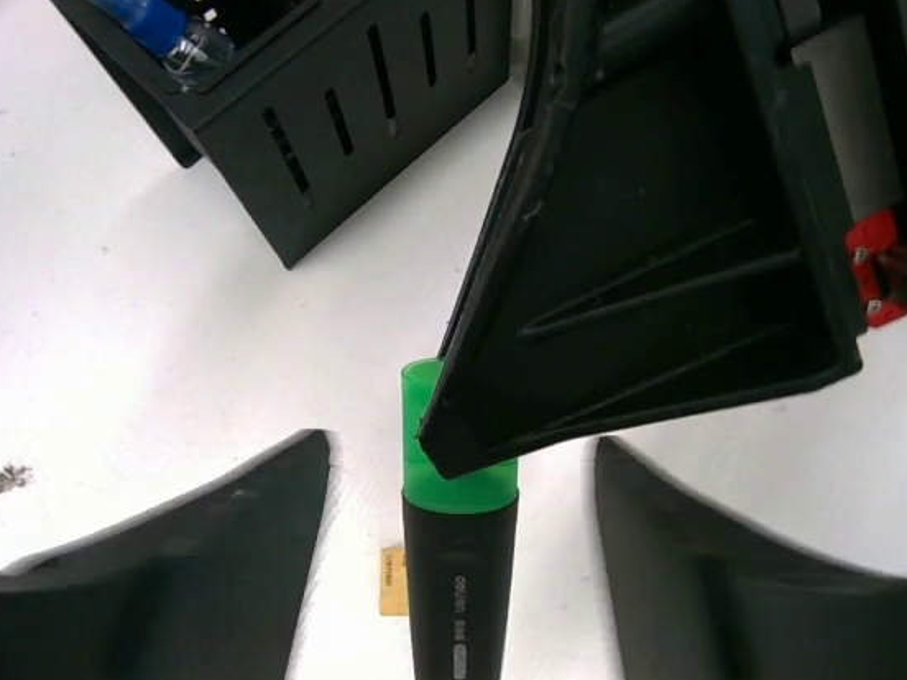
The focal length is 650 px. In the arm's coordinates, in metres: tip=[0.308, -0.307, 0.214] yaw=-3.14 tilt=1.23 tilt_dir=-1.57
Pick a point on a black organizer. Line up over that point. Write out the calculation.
Black organizer: at (354, 68)
Going straight down, the gripper lands at: (458, 446)
Error right in the image ≈ -0.056 m
Error up in the image ≈ 0.198 m
Image right, in the arm's axes = (cos(yaw), sin(yaw)) = (cos(-3.14), sin(-3.14)) = (-1.000, -0.002)
Image up, in the arm's axes = (-sin(yaw), cos(yaw)) = (0.002, -1.000)
Move = error right × image right + error up × image up = -0.056 × (-1.000, -0.002) + 0.198 × (0.002, -1.000) = (0.056, -0.198) m
Goal = tip + move = (0.308, -0.307) + (0.056, -0.198) = (0.364, -0.505) m
Length of the move = √(0.056² + (-0.198)²) = 0.206 m
Lined up before the move (within 0.02 m)? 0.206 ≥ 0.02, so no
